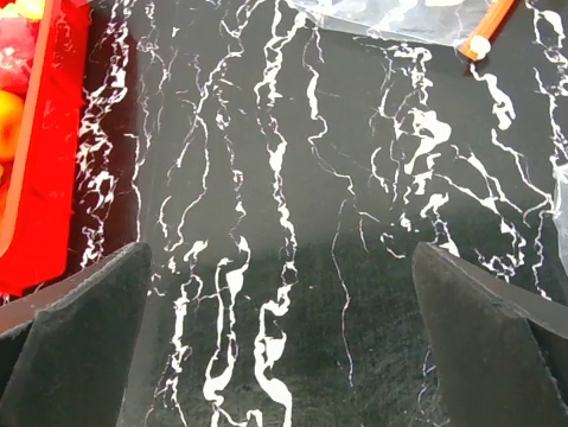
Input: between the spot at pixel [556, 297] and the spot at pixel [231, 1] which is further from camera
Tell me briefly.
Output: The spot at pixel [231, 1] lies farther out.
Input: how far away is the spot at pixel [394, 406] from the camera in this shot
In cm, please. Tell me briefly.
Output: Close to 28.0 cm.
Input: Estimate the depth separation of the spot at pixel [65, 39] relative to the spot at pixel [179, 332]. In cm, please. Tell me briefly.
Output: About 16.4 cm.
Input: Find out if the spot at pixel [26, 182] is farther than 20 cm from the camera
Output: Yes.
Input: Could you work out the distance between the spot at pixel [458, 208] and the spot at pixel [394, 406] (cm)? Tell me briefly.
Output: Roughly 13.5 cm in a straight line.
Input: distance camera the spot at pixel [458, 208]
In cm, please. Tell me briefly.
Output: About 31.7 cm.
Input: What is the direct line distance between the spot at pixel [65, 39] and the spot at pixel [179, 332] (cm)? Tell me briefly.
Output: Approximately 37.2 cm.
